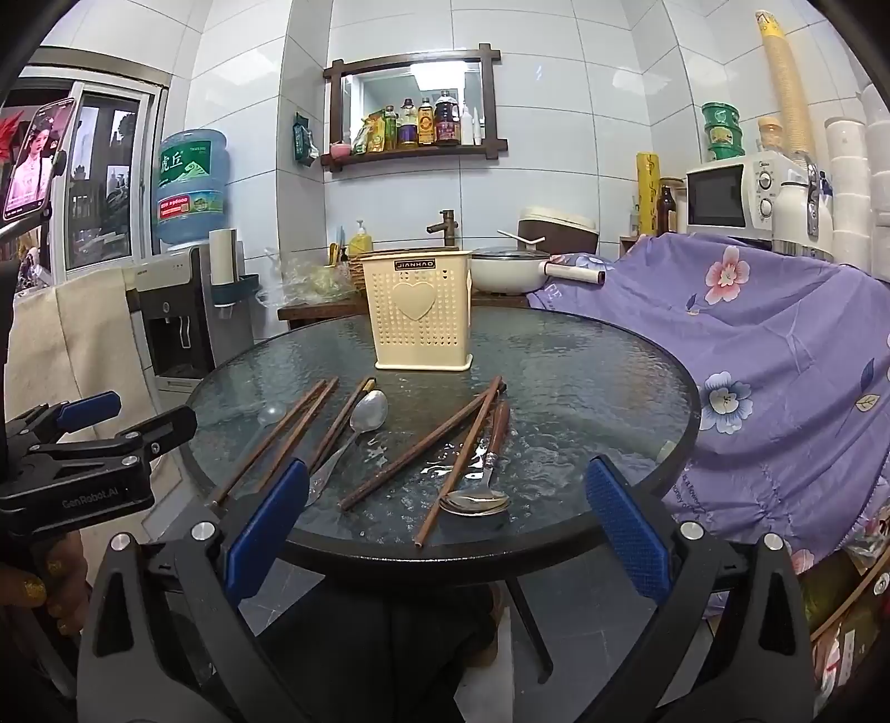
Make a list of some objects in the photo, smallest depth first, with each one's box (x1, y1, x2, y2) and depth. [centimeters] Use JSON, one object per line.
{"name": "metal spoon", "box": [446, 400, 510, 513], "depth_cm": 20.8}
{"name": "wooden chopstick", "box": [339, 392, 487, 512], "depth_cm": 23.2}
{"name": "wooden chopstick", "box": [414, 375, 502, 548], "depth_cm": 27.7}
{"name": "wooden chopstick", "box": [256, 377, 339, 491], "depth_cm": 30.7}
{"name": "metal spoon", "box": [306, 390, 388, 507], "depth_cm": 32.7}
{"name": "metal spoon", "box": [243, 402, 288, 455], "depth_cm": 34.3}
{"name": "wooden chopstick", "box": [307, 377, 375, 475], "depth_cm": 41.3}
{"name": "beige plastic utensil basket", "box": [361, 249, 472, 371], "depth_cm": 43.6}
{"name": "blue water bottle", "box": [155, 129, 230, 246], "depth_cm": 73.5}
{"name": "white cooking pot", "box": [471, 247, 606, 295], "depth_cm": 95.3}
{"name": "wood framed mirror", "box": [321, 43, 508, 172], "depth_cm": 115.3}
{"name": "brass faucet", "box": [427, 210, 458, 247], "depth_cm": 125.4}

